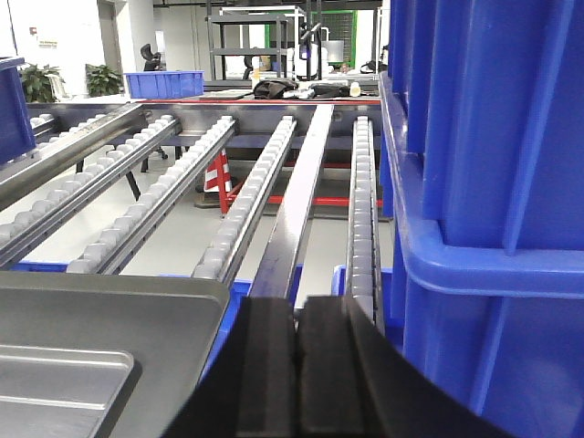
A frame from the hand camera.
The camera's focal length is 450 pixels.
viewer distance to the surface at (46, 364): 37 cm
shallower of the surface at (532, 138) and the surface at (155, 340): The surface at (532, 138)
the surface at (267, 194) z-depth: 76 cm
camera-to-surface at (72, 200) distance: 73 cm
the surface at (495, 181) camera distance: 21 cm
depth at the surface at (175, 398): 32 cm
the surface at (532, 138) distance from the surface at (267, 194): 58 cm
